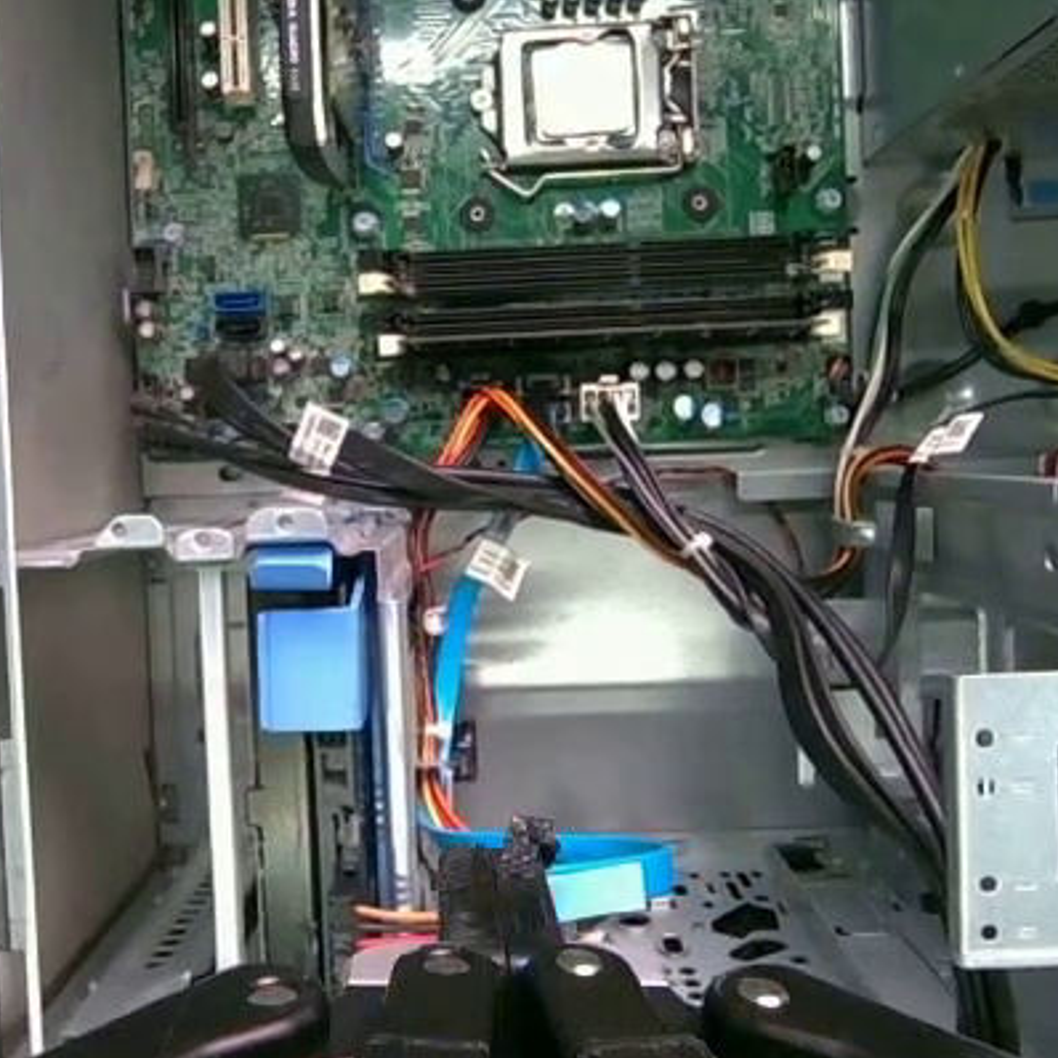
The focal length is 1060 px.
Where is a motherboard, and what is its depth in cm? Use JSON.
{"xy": [485, 94], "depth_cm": 35.4}
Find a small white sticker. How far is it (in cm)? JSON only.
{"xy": [495, 570], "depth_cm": 32.3}
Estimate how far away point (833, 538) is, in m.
0.338
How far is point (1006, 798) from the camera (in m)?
0.211
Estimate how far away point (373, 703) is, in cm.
23.4
